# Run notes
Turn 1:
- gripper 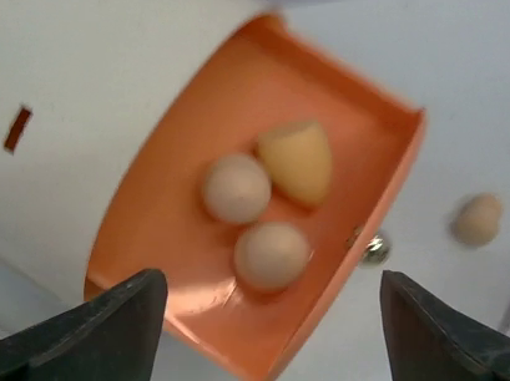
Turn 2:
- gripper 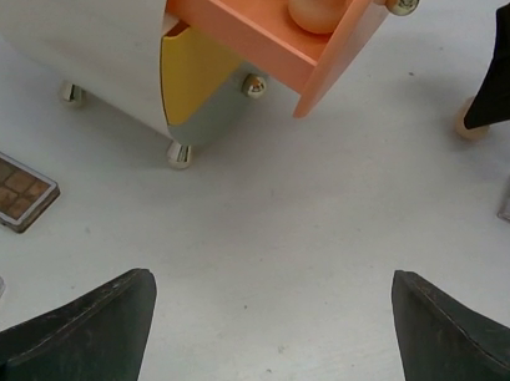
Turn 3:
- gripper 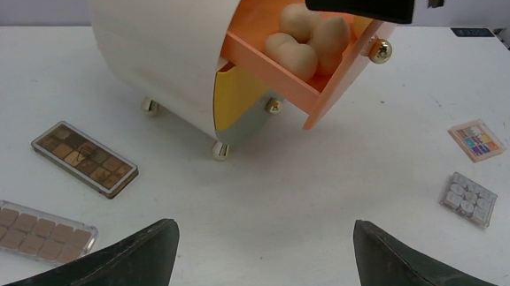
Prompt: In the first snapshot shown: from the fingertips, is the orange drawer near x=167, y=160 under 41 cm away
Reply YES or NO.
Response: YES

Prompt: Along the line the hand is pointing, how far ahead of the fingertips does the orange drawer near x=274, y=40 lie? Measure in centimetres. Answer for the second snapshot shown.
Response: 17.6 cm

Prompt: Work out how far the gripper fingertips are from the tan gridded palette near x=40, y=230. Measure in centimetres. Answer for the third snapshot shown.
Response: 34.1 cm

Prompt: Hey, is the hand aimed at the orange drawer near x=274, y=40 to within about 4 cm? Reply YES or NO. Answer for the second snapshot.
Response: YES

